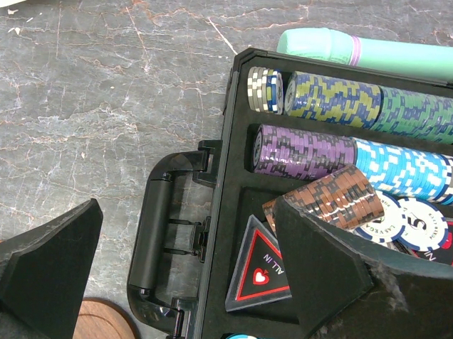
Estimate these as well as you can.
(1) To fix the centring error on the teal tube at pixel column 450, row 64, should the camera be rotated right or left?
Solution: right
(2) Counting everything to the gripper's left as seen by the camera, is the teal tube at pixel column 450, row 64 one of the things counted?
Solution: no
